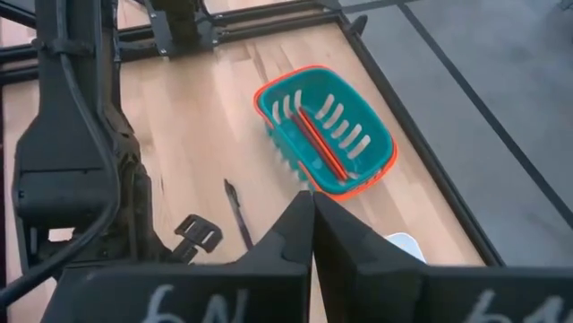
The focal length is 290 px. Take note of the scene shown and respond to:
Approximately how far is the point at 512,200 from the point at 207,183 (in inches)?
69.40

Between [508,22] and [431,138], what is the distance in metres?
1.38

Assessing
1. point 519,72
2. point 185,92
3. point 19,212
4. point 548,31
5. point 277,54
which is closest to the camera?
point 19,212

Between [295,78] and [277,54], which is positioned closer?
[295,78]

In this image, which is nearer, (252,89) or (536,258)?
(252,89)

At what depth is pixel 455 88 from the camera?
188.4 cm

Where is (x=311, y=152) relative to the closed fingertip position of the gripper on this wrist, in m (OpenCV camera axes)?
(0.040, -0.034, 0.449)

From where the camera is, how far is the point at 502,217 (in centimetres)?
153.5

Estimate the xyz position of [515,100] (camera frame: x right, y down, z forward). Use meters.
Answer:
(1.514, -0.388, 1.891)

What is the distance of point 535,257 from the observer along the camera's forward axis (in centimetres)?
145.7

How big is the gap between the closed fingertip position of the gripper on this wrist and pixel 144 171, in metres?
0.18

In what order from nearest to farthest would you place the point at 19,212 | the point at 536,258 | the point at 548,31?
1. the point at 19,212
2. the point at 536,258
3. the point at 548,31

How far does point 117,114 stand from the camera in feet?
0.71

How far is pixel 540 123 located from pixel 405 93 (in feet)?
2.92

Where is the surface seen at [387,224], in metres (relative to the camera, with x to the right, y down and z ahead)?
(0.182, 0.115, 0.517)

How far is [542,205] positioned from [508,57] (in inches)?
43.47

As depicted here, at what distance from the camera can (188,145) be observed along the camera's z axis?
0.54 meters

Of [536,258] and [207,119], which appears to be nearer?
[207,119]

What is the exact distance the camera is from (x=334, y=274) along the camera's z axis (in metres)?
0.07

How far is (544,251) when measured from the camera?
1.48m

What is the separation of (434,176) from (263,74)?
1.330 ft

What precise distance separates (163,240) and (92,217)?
0.928 feet

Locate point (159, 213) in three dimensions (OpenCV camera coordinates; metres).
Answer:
(-0.206, 0.088, 0.478)

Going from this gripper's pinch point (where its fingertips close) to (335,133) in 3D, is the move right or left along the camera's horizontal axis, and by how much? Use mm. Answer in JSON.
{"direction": "right", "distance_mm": 88}

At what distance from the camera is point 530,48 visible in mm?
2128

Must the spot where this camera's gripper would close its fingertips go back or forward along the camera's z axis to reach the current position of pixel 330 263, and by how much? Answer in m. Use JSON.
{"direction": "back", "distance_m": 0.032}

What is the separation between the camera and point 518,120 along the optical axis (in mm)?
1825
